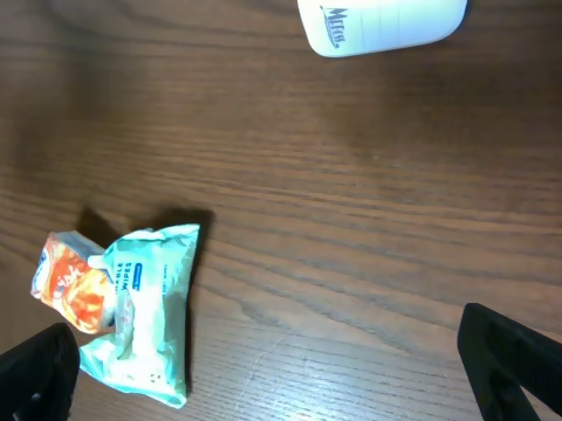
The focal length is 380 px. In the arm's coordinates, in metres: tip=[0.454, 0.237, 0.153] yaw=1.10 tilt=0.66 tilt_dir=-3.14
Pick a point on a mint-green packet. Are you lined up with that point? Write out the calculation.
Mint-green packet: pixel (131, 358)
Going straight down, the gripper lands at: (340, 298)
Offset right in the picture ≈ -0.128 m
Offset up in the picture ≈ -0.039 m
Picture right, in the arm's axes = (cos(yaw), sin(yaw)) = (cos(1.10), sin(1.10)) = (0.454, 0.891)
Picture up, in the arm's axes = (-sin(yaw), cos(yaw)) = (-0.891, 0.454)
Move = offset right × picture right + offset up × picture up = -0.128 × (0.454, 0.891) + (-0.039) × (-0.891, 0.454) = (-0.023, -0.132) m
New position = tip + move = (0.454, 0.237) + (-0.023, -0.132) = (0.431, 0.105) m
Length of the move = √((-0.023)² + (-0.132)²) = 0.134 m
Lined up (within 0.02 m)? 0.134 ≥ 0.02, so no
